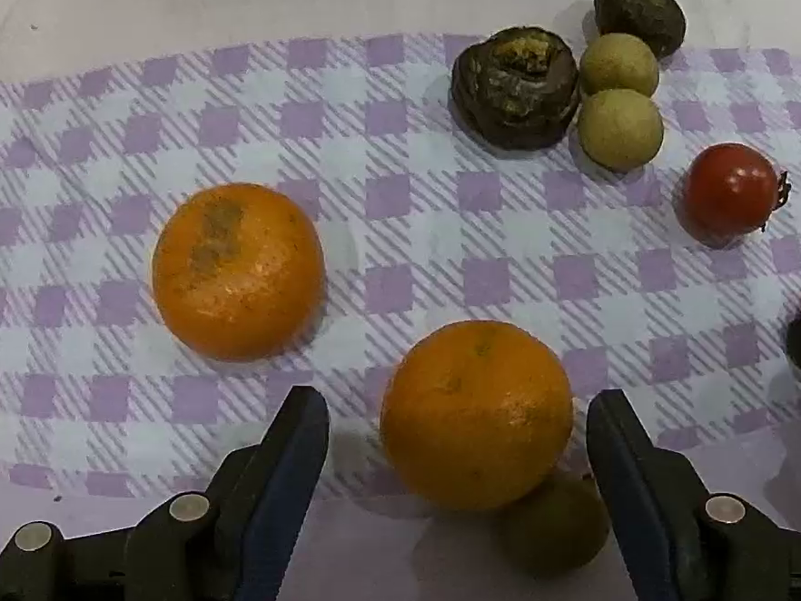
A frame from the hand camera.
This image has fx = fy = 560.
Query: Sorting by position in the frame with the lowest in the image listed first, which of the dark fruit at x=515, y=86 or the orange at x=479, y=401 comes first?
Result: the orange
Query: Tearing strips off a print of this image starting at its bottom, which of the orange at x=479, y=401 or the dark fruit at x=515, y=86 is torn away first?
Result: the orange
